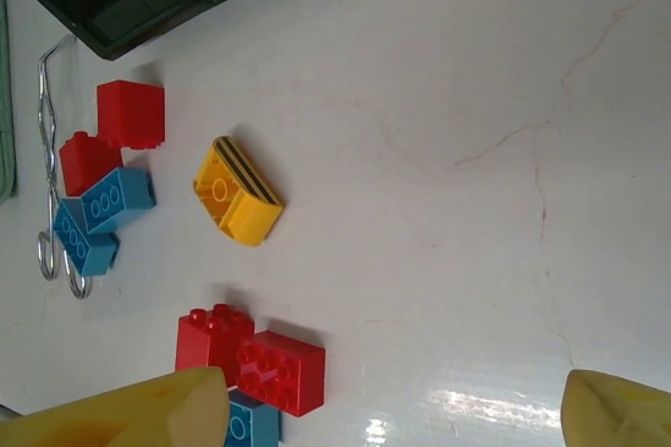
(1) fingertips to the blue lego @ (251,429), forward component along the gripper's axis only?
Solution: Roughly 11 cm ahead of the tips.
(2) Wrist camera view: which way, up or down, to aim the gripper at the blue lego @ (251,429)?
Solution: Go down.
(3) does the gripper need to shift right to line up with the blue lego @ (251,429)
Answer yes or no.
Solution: No
